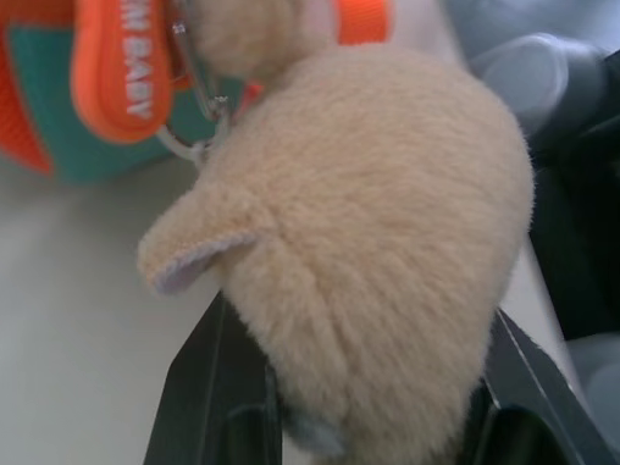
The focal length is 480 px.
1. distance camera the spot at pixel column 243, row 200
0.066 m
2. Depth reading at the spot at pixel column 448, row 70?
0.081 m
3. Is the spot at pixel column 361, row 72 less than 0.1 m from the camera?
yes
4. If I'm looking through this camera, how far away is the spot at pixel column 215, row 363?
0.063 m
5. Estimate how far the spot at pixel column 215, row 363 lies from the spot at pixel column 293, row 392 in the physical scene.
0.011 m
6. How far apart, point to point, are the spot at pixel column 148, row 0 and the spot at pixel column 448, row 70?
0.052 m
